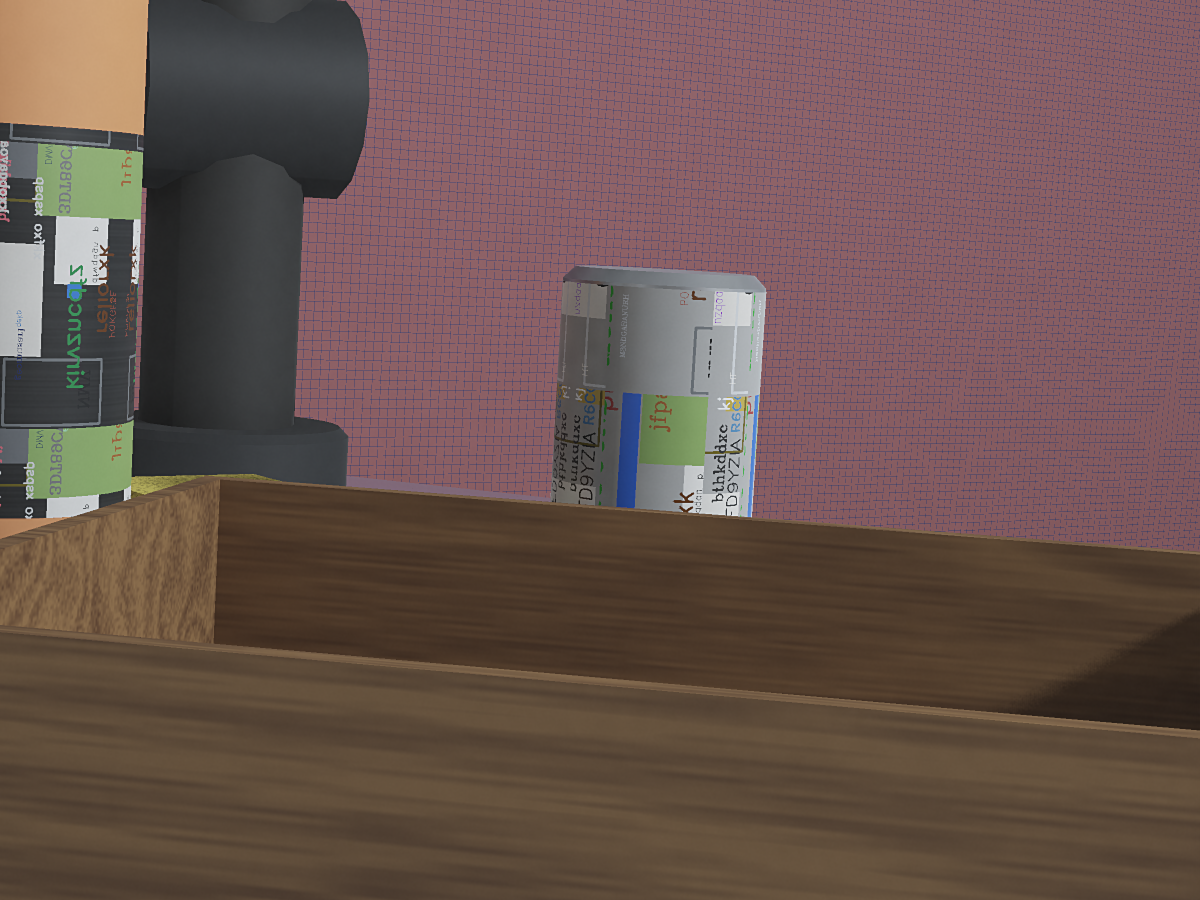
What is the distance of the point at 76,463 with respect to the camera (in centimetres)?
67.2

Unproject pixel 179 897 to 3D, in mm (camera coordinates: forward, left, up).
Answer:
(399, 75, -79)

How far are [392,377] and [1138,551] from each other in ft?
9.505

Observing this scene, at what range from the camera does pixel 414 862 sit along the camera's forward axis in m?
0.392

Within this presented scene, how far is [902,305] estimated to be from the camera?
3984 mm

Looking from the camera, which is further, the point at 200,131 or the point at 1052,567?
the point at 200,131

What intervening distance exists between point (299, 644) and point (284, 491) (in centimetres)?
4.4

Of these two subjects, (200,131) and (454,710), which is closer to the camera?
(454,710)

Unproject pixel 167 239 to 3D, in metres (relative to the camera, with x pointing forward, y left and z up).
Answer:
(1.003, 0.193, 0.094)

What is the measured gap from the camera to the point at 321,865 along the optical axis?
1.294 feet

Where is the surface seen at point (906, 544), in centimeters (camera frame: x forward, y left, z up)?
(60.9, -8.3, -2.6)

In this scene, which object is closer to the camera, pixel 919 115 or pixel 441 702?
pixel 441 702

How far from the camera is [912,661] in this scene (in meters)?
0.611

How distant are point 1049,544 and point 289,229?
0.504 metres

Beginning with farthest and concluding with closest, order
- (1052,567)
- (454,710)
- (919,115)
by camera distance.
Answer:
(919,115), (1052,567), (454,710)

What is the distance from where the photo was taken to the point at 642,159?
3655mm

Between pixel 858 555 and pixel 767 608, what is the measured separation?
2.9 centimetres

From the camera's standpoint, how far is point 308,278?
132.34 inches

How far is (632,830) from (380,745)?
0.151 feet

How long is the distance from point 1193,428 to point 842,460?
0.875 meters

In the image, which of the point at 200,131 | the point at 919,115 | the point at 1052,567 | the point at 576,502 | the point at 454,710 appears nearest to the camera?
the point at 454,710

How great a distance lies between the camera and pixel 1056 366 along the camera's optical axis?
4.201 m

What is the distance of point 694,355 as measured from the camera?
70.0 cm
